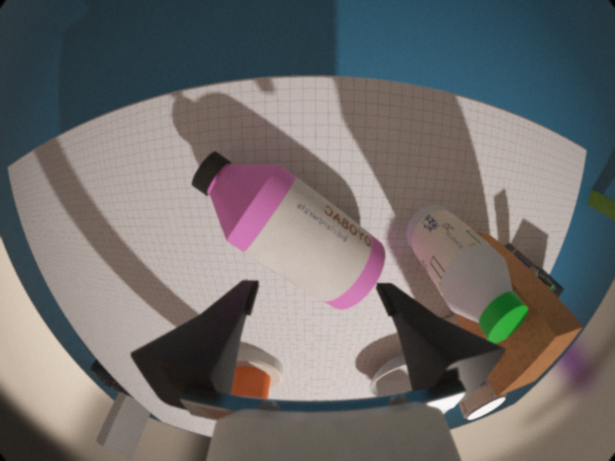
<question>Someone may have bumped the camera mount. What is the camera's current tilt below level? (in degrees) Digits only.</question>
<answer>64</answer>
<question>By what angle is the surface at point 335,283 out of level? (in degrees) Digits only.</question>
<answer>0</answer>
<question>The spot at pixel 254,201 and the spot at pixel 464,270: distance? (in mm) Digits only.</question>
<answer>132</answer>
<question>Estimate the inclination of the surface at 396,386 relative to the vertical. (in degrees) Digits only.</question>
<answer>40</answer>
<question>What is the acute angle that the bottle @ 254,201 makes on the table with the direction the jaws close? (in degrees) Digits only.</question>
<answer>35</answer>
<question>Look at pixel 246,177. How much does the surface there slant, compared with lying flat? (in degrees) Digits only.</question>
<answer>59</answer>
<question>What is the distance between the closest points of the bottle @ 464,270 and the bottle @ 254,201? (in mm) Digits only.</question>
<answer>32</answer>
